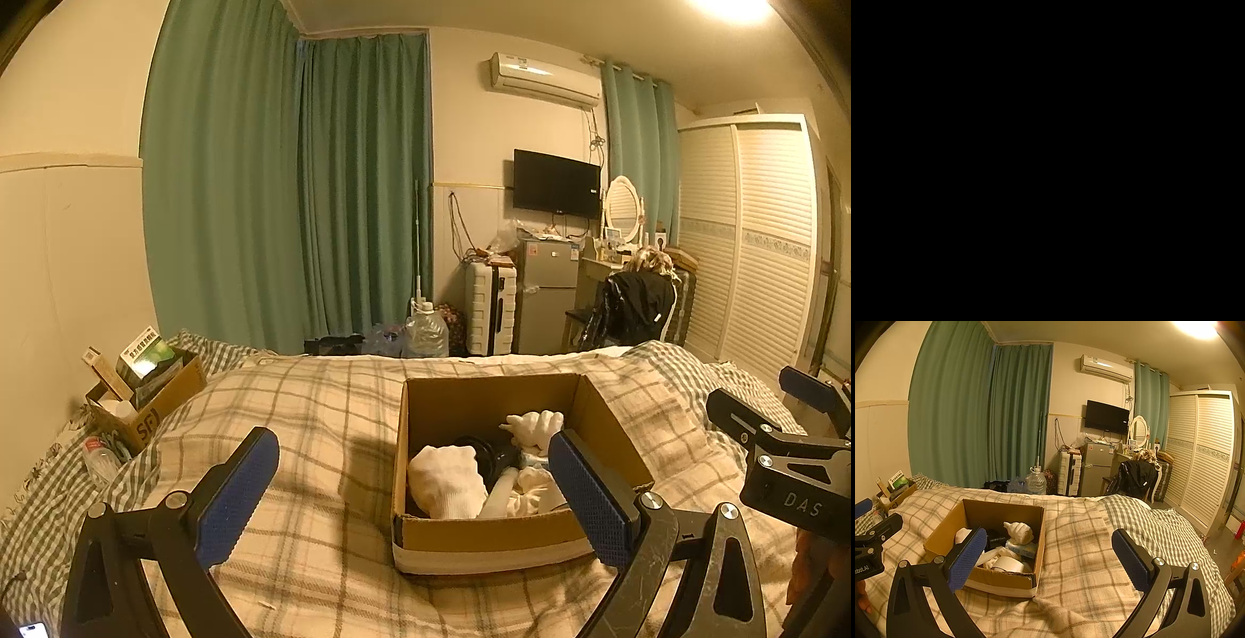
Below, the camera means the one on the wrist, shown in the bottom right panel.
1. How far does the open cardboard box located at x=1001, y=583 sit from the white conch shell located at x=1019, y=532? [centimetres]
14.2 centimetres.
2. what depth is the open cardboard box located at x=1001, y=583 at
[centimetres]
19.3 centimetres.
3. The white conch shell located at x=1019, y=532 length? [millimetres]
69 millimetres.
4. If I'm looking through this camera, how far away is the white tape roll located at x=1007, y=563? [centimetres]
22.3 centimetres.
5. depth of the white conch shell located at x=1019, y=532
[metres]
0.326 metres.
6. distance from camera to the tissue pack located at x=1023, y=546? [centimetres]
32.1 centimetres.
